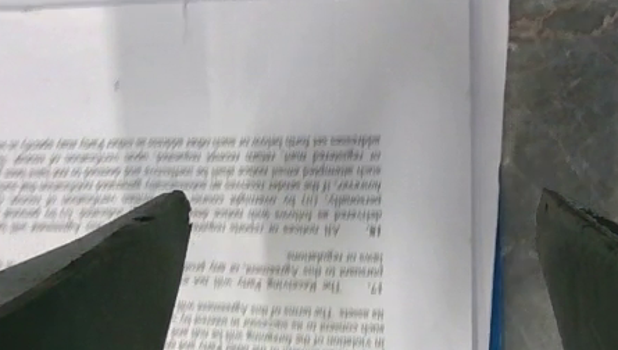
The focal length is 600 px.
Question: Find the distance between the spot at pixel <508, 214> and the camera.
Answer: 174 millimeters.

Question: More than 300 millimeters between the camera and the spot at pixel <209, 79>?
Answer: No.

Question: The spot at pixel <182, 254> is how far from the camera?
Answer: 151 millimeters.

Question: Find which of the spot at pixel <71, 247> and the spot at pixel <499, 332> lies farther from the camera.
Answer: The spot at pixel <499, 332>.

